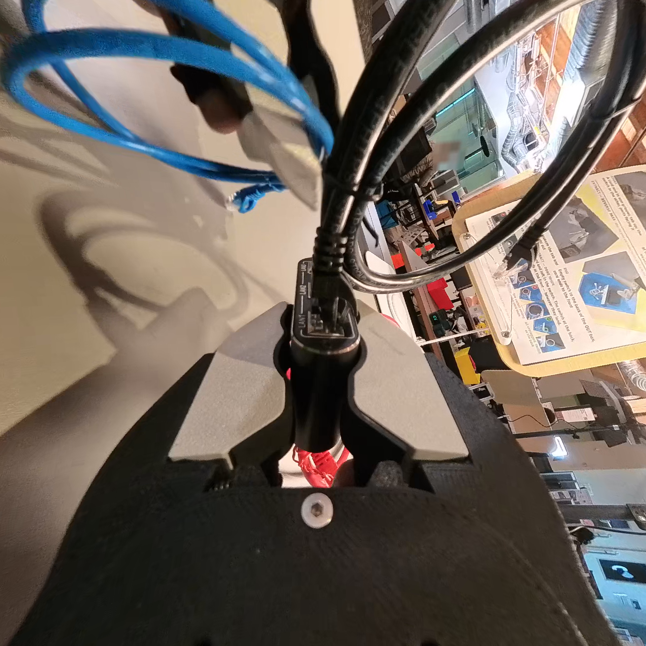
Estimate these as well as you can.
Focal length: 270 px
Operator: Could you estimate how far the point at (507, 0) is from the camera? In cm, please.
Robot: about 443.3 cm
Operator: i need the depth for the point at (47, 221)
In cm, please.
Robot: about 12.9 cm
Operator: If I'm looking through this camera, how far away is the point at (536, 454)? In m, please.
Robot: about 1.764 m
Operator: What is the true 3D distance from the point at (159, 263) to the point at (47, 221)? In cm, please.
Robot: about 5.0 cm
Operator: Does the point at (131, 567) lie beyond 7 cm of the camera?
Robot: no
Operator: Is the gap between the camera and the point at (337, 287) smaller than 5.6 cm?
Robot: no
